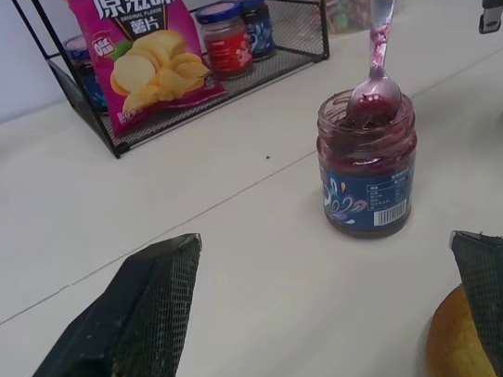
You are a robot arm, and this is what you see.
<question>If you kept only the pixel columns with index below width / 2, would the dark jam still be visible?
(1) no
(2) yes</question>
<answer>1</answer>
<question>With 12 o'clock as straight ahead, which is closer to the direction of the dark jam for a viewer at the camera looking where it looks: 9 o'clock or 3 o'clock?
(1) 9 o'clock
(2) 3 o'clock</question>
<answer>2</answer>
